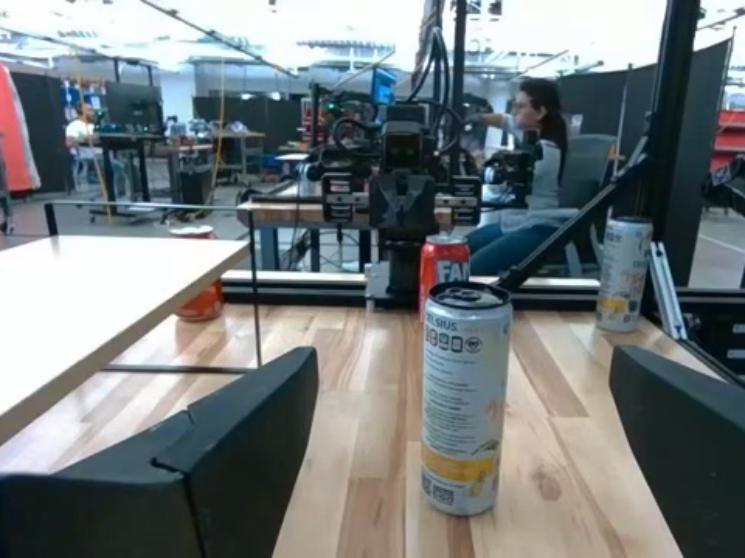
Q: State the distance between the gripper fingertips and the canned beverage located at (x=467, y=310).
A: Approx. 205 millimeters.
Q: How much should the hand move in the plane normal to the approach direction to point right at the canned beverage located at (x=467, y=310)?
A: Right: 16 millimeters / down: 68 millimeters.
